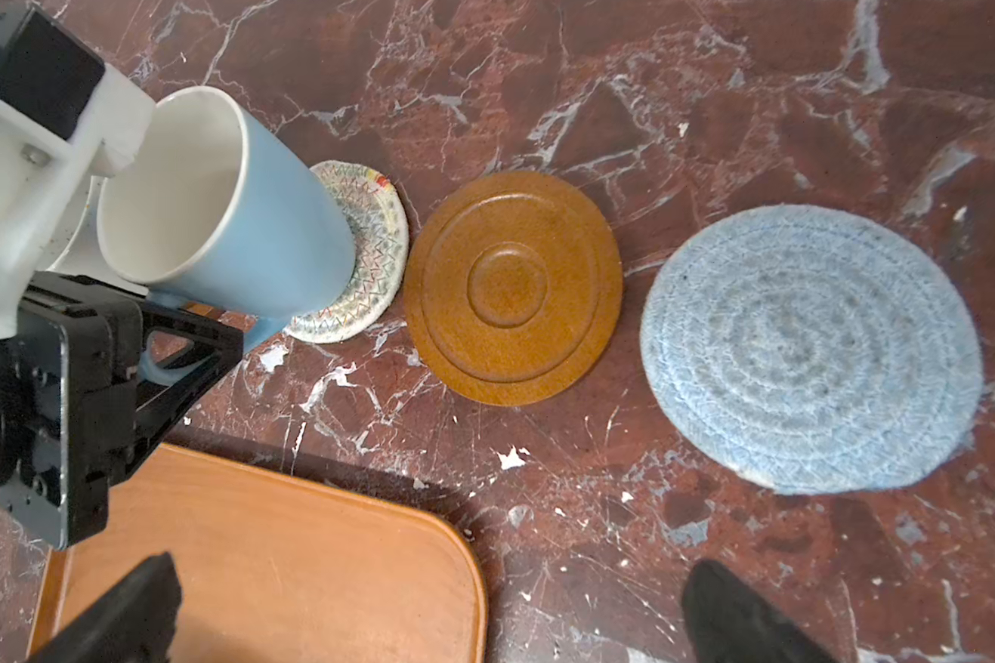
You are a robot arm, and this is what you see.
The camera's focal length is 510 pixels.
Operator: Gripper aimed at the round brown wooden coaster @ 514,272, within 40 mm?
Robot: No.
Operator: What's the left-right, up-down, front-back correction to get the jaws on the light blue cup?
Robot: Left by 73 mm, up by 21 mm, forward by 122 mm.
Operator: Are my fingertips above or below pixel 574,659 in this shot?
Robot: Above.
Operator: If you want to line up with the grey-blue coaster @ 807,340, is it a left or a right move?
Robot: Right.
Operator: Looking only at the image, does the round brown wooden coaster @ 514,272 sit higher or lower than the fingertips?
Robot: Higher.
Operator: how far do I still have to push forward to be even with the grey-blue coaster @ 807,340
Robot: Roughly 105 mm.
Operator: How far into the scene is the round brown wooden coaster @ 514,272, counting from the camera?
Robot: Roughly 253 mm.
